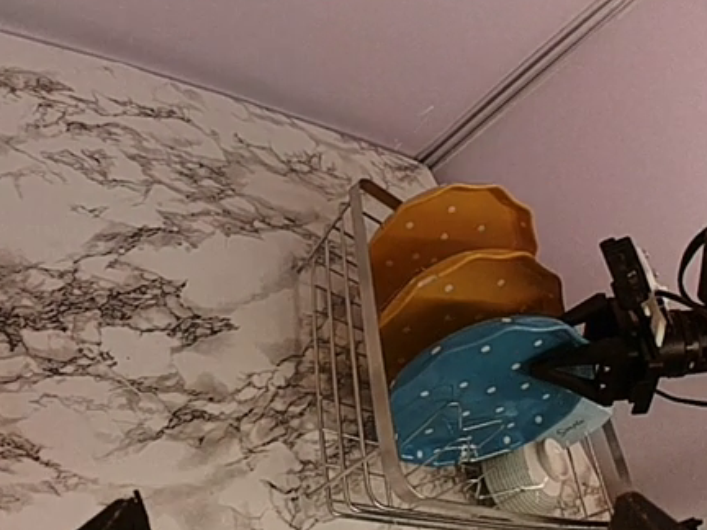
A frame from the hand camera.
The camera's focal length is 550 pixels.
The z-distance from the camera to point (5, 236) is 33.9 cm.
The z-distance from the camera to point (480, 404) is 45.1 cm.
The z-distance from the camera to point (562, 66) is 87.9 cm.
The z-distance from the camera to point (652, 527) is 7.5 cm.
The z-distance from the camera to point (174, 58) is 59.4 cm.
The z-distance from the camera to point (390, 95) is 83.2 cm.
